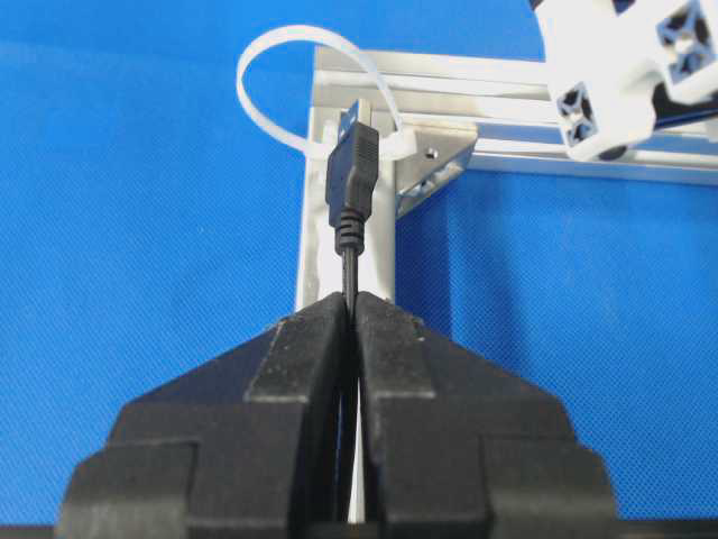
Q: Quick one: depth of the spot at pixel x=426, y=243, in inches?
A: 10 in
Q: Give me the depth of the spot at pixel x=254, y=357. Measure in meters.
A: 0.10 m
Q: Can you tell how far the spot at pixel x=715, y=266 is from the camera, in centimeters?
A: 26 cm
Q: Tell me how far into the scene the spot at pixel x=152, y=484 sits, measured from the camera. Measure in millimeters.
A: 68 mm
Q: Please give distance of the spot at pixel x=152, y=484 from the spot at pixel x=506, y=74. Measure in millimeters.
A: 224 mm
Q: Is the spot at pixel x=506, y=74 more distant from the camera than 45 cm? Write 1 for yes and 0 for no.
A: 0
